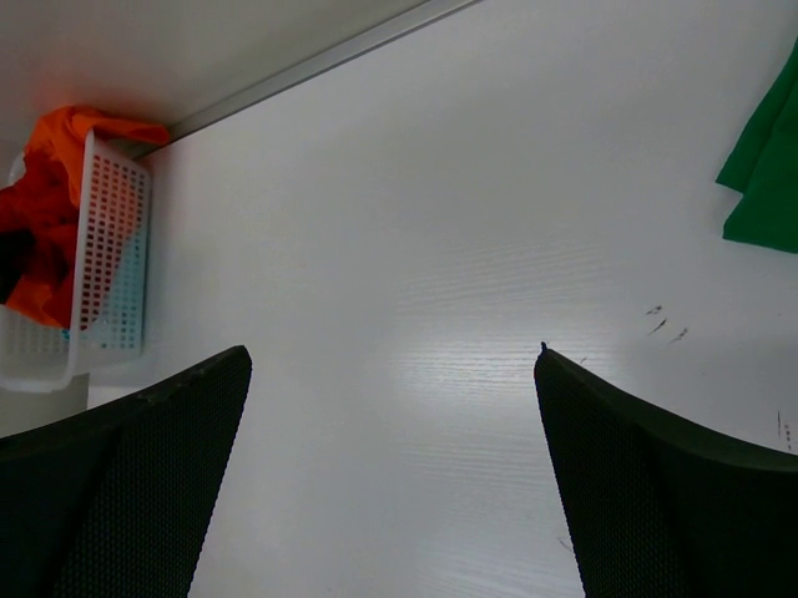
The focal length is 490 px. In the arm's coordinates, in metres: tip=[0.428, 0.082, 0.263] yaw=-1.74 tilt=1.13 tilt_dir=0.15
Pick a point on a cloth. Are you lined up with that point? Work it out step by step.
Cloth: at (761, 171)
Going straight down, the gripper lands at: (596, 368)
Offset right in the picture ~ 0.106 m
Offset up in the picture ~ 0.114 m
Picture right, in the arm's axes = (cos(yaw), sin(yaw)) = (cos(-1.74), sin(-1.74)) = (-0.168, -0.986)
Picture up, in the arm's axes = (-sin(yaw), cos(yaw)) = (0.986, -0.168)
Move = offset right * picture right + offset up * picture up = 0.106 * (-0.168, -0.986) + 0.114 * (0.986, -0.168) = (0.095, -0.124) m
New position = tip + move = (0.428, 0.082) + (0.095, -0.124) = (0.523, -0.042) m
Length of the move = sqrt(0.095**2 + (-0.124)**2) = 0.156 m
Lined up (within 0.02 m)? 0.156 >= 0.02, so no
